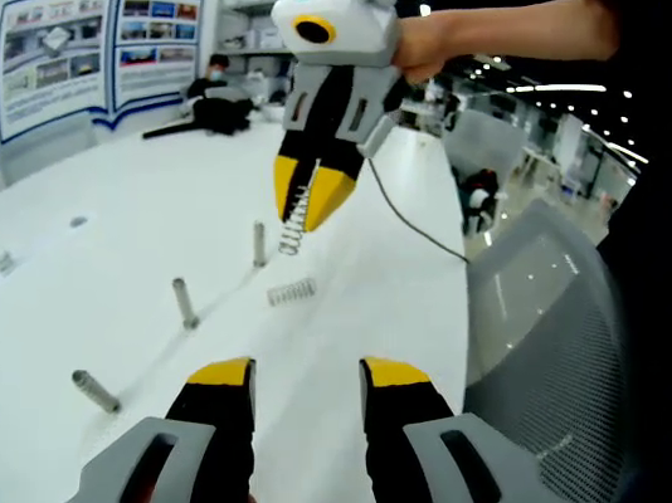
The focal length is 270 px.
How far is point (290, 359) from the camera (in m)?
0.22
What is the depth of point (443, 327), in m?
0.26
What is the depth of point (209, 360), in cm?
20.7
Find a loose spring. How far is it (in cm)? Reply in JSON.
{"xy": [292, 292], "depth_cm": 28.3}
